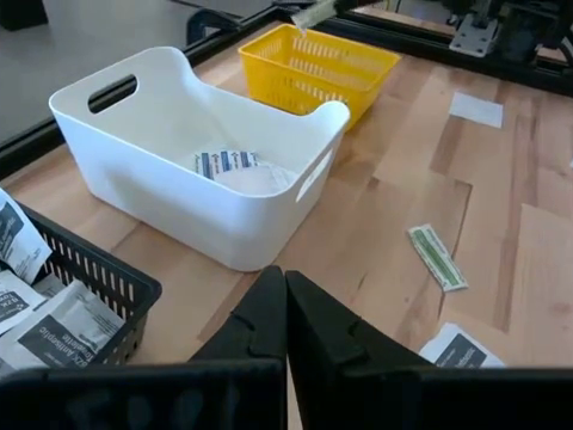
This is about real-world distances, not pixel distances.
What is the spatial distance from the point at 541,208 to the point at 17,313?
1.377ft

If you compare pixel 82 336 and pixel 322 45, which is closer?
pixel 82 336

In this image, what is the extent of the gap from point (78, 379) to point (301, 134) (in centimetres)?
31.0

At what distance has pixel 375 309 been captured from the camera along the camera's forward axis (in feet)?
0.882

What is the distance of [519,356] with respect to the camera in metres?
0.257

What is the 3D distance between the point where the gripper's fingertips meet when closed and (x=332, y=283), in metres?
0.175

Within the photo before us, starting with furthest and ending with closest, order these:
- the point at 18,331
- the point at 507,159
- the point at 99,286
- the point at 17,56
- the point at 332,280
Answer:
the point at 17,56 → the point at 507,159 → the point at 332,280 → the point at 99,286 → the point at 18,331

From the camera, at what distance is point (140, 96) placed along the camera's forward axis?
1.110ft

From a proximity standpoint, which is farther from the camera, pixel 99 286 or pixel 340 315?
pixel 99 286

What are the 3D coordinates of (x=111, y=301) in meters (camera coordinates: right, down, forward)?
(-0.103, 0.051, 0.219)

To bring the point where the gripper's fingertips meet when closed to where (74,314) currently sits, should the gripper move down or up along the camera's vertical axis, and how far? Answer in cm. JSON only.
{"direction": "down", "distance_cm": 3.6}

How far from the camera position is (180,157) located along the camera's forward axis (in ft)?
1.166

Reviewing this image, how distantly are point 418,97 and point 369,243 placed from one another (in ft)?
0.903

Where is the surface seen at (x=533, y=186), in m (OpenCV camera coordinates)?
(0.236, -0.027, 0.392)

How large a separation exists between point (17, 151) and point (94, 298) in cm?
19.1

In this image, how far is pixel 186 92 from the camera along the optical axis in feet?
1.181

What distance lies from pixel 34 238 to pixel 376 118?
0.368 metres

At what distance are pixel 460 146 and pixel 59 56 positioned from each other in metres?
2.709

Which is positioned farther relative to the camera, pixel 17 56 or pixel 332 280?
pixel 17 56

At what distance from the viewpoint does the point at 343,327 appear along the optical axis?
73 millimetres

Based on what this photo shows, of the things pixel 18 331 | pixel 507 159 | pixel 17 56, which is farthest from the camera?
pixel 17 56

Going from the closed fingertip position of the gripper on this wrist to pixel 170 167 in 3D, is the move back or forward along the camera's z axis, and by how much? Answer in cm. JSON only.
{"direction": "forward", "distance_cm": 11.9}

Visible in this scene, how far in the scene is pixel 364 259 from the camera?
0.300m

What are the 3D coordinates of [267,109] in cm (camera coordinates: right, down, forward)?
(-1.7, -9.1, 33.4)

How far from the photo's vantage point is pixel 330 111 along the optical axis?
0.305 metres

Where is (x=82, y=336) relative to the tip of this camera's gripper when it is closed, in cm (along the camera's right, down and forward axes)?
(-11.2, 4.6, 9.2)

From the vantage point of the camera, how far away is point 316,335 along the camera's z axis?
0.071 m
